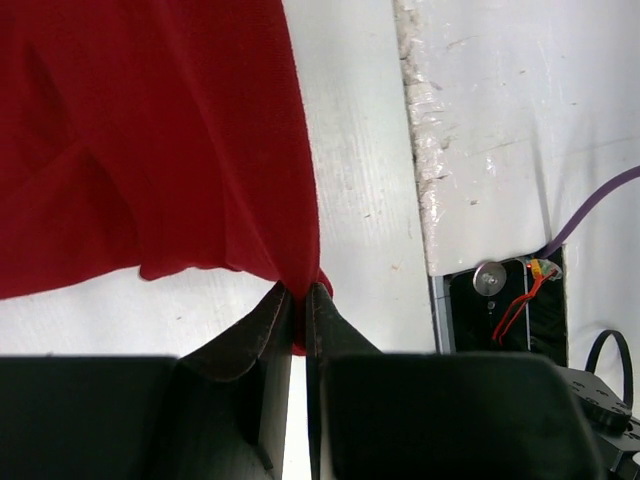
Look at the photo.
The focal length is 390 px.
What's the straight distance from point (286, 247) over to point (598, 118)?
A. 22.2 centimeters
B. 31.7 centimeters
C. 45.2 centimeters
B. 31.7 centimeters
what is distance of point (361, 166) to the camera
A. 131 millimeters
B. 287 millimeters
B. 287 millimeters
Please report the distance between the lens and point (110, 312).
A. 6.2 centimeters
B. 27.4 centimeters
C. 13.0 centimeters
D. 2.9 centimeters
B. 27.4 centimeters
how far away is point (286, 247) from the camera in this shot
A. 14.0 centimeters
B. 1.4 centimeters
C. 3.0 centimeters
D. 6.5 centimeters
A. 14.0 centimeters
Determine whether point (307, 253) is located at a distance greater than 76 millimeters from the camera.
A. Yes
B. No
A. Yes
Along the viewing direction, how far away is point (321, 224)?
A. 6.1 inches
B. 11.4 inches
B. 11.4 inches
